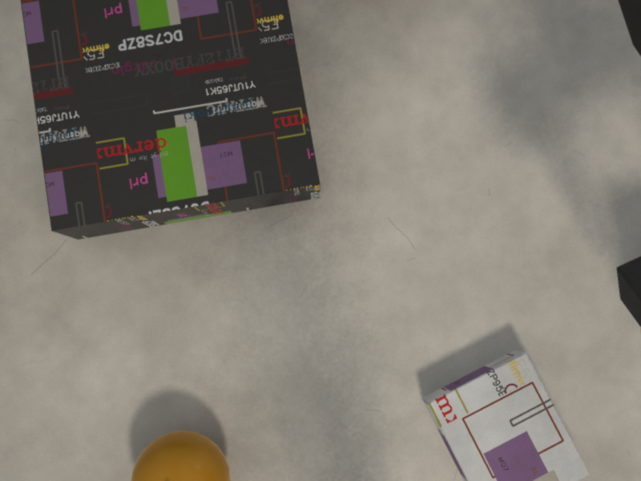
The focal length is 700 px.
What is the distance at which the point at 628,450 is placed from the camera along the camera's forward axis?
0.47m

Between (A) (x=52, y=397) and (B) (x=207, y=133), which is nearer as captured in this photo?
(B) (x=207, y=133)

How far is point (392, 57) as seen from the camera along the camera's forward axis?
0.50 meters

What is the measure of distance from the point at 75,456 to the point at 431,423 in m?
0.24

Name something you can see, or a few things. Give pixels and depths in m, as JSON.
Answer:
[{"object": "box", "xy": [505, 425], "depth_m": 0.448}]

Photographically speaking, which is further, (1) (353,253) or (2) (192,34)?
(1) (353,253)

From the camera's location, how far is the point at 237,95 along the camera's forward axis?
448 millimetres

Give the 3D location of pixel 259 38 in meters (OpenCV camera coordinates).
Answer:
(-0.040, -0.130, 0.453)

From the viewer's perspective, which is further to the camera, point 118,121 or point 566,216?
point 566,216

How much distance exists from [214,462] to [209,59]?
254mm

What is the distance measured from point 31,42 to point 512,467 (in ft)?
1.35

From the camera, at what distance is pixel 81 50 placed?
0.45 meters

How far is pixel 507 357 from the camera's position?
0.47 metres

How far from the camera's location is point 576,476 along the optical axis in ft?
1.46

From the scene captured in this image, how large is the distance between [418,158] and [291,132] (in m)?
0.10

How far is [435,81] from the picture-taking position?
50.2 cm

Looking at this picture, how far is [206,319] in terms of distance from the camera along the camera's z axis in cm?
48.3

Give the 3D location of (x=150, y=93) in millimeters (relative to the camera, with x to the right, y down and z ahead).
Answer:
(-109, -94, 448)
